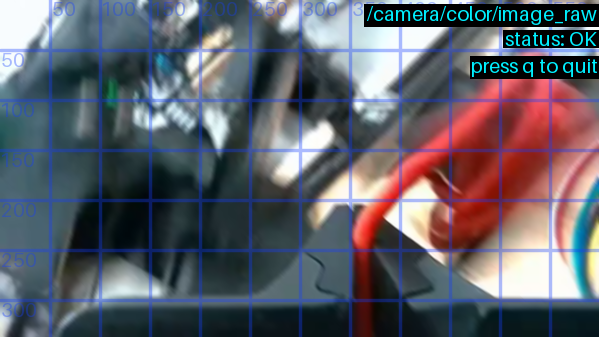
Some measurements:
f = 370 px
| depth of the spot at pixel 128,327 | 3.6 cm. |
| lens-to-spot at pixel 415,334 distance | 6.0 cm. |
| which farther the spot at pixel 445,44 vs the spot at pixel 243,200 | The spot at pixel 445,44. |
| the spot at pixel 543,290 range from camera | 30.3 cm. |
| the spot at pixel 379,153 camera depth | 57.7 cm. |
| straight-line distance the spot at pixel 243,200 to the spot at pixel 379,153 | 43.3 cm. |
